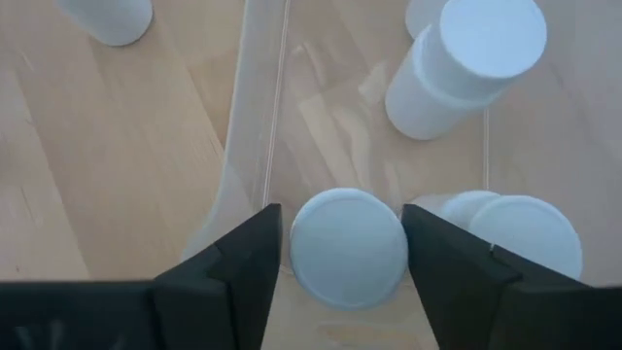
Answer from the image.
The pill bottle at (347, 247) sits 0.7 inches from the gripper's fingertips.
